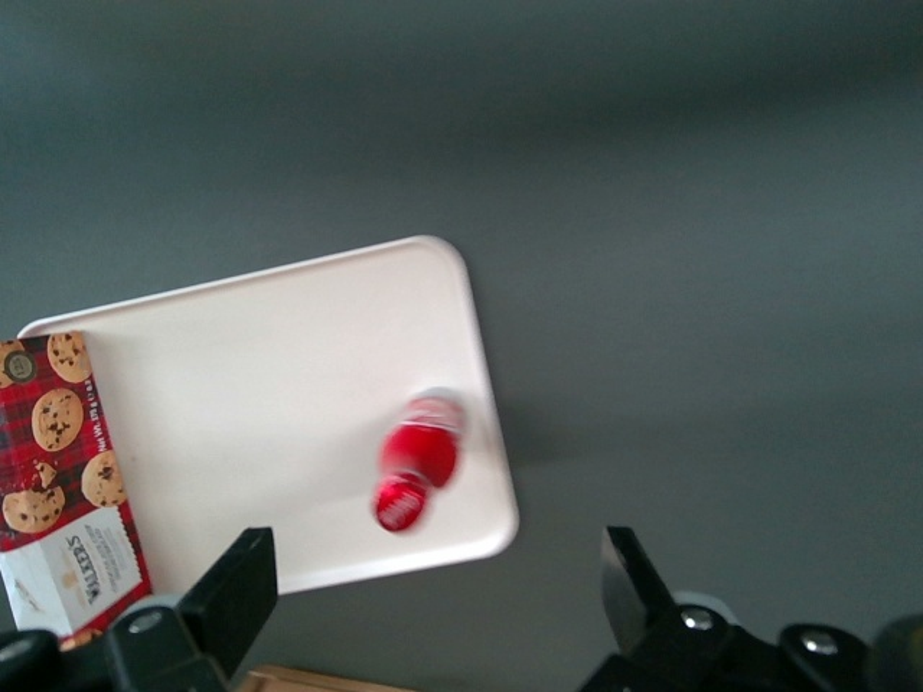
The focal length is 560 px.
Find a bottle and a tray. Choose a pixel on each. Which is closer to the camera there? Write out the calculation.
Bottle: at (418, 457), depth ≈ 31.2 cm
Tray: at (254, 389), depth ≈ 44.3 cm
Depths: 31.2 < 44.3
Answer: bottle
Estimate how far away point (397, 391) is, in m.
0.440
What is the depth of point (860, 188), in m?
0.416
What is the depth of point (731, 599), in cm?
45.5
